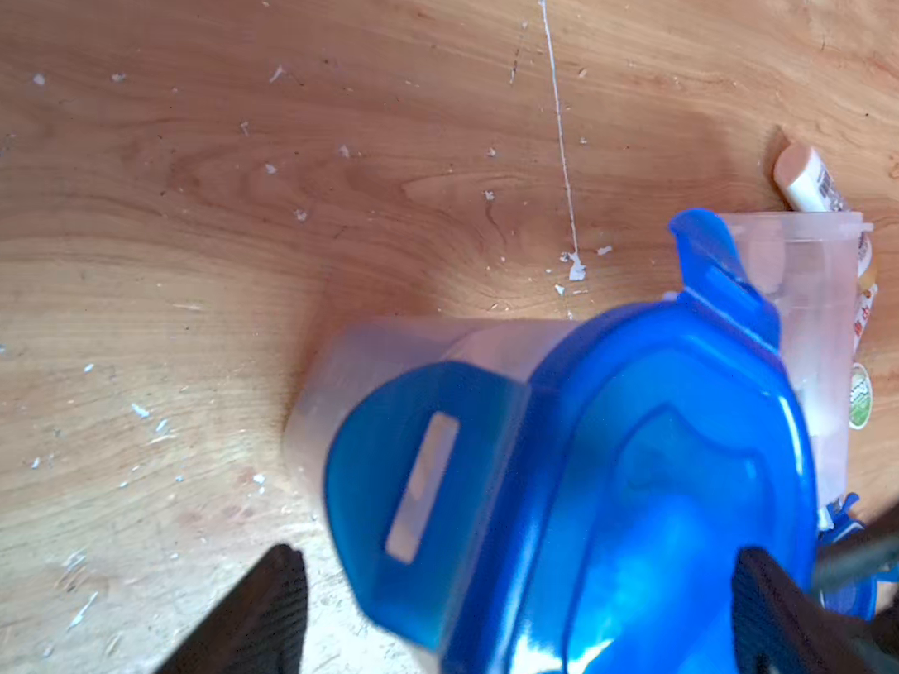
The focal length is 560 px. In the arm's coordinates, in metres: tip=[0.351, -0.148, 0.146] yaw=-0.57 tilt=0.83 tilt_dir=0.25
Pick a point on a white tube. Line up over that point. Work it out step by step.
White tube: at (811, 184)
Going straight down, the gripper lands at: (529, 575)
Gap right in the image ≈ 0.300 m
Gap up in the image ≈ 0.121 m
Image right, in the arm's axes = (cos(yaw), sin(yaw)) = (cos(-0.57), sin(-0.57)) = (0.842, -0.540)
Image up, in the arm's axes = (-sin(yaw), cos(yaw)) = (0.540, 0.842)
Move = gap right · image right + gap up · image up = 0.300 · (0.842, -0.540) + 0.121 · (0.540, 0.842) = (0.318, -0.060) m
New position = tip + move = (0.351, -0.148) + (0.318, -0.060) = (0.669, -0.208) m
Distance to move = √(0.318² + (-0.060)²) = 0.324 m
Already lined up (within 0.02 m)? 0.324 ≥ 0.02, so no
